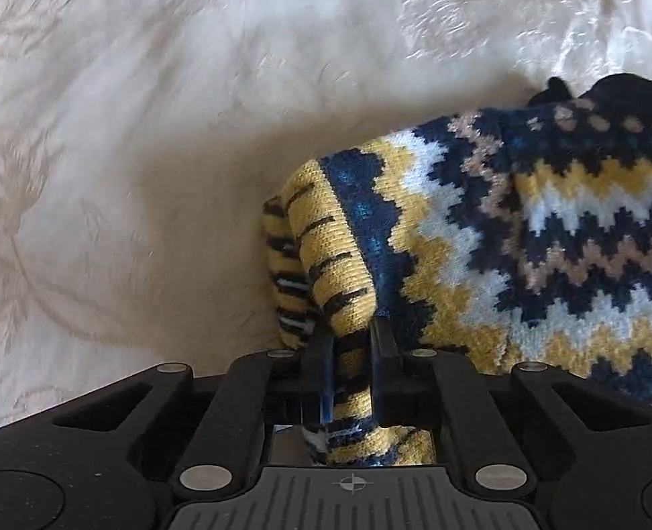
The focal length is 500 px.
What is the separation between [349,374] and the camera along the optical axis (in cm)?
13.9

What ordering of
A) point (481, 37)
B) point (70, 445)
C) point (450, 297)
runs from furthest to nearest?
1. point (481, 37)
2. point (450, 297)
3. point (70, 445)

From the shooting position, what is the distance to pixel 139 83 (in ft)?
0.577

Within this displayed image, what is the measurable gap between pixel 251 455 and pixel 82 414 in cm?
3.1

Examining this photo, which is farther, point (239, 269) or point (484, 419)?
point (239, 269)

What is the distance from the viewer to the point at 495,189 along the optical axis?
17.1 cm

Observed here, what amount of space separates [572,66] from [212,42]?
7.46 inches

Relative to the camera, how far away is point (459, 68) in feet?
0.696

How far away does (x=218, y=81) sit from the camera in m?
0.183

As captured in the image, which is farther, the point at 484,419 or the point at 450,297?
the point at 450,297

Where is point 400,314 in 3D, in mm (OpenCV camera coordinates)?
(22, 15, 150)

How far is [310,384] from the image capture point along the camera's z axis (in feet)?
0.330

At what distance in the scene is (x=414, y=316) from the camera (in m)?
0.150

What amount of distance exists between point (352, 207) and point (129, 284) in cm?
7.8

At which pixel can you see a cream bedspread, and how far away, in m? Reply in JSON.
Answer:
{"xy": [155, 36], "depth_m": 0.182}

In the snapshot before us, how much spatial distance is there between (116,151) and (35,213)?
3.8 centimetres

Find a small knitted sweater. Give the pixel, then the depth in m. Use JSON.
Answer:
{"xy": [579, 238], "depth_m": 0.167}

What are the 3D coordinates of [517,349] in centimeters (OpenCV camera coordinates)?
(6.1, 2.8, 15.0)

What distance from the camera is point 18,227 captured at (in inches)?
5.96
